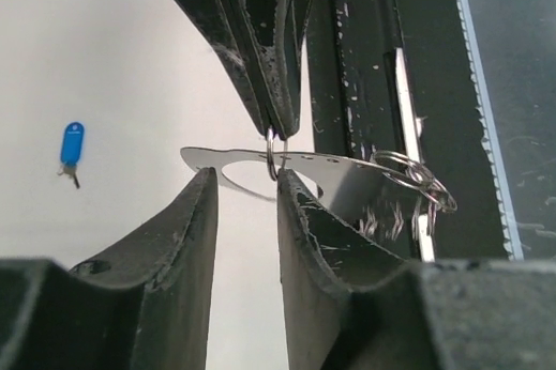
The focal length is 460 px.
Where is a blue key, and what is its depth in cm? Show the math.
Location: (73, 137)
Endpoints: (69, 176), (74, 122)
Span in the image = √((74 − 69)² + (176 − 122)²) = 54 px
Actual span ≈ 5.8 cm
Distance = focal length × actual span ÷ span in the image = 460 × 5.8 ÷ 54 = 49.4 cm
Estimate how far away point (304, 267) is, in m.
0.07
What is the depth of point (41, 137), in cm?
50.2
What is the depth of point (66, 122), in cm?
50.3
